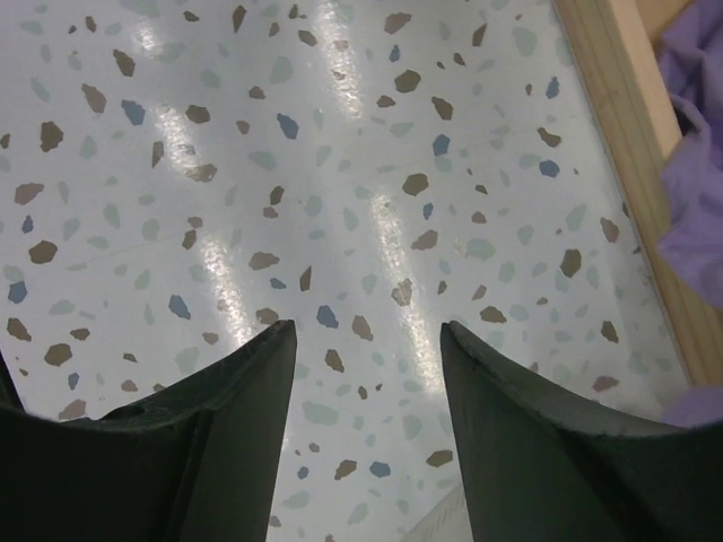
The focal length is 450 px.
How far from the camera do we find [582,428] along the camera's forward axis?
2.37 inches

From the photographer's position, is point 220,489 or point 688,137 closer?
point 220,489

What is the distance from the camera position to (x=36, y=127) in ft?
0.95

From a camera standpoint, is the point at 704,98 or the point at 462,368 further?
the point at 704,98

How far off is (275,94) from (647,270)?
0.30m

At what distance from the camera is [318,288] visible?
12.40 inches

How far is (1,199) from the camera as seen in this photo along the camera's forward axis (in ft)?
0.96

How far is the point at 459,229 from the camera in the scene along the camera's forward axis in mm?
320

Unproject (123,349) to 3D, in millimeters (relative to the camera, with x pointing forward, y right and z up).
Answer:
(307, -172, -50)

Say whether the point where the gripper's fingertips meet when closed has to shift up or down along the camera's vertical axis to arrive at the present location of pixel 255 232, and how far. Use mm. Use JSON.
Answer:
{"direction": "up", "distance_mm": 50}

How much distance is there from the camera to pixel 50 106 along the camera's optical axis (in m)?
0.29

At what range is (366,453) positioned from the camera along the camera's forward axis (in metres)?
0.33

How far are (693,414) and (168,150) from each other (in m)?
0.35

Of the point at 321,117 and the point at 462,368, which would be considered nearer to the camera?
the point at 462,368

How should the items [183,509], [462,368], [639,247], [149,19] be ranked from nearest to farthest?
[183,509]
[462,368]
[149,19]
[639,247]

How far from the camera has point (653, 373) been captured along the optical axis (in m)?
0.34

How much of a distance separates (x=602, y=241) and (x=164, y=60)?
1.097 feet

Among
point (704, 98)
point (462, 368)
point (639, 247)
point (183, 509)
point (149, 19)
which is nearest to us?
point (183, 509)

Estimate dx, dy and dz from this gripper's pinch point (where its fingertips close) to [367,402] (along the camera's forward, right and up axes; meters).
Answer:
(0.175, -0.001, -0.073)

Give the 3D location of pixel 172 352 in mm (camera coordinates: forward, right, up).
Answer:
(310, -139, -53)

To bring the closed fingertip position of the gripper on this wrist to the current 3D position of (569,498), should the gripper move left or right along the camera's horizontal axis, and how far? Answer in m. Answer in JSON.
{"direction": "right", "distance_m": 0.028}

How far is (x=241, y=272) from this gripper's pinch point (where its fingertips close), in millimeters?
184

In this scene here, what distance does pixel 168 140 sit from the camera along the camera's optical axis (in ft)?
0.98

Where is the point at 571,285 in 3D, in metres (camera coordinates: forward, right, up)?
(0.330, 0.149, -0.005)

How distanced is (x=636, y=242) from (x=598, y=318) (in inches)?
2.53

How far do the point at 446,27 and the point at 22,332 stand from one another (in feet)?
1.18

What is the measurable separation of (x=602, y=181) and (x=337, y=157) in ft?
0.64
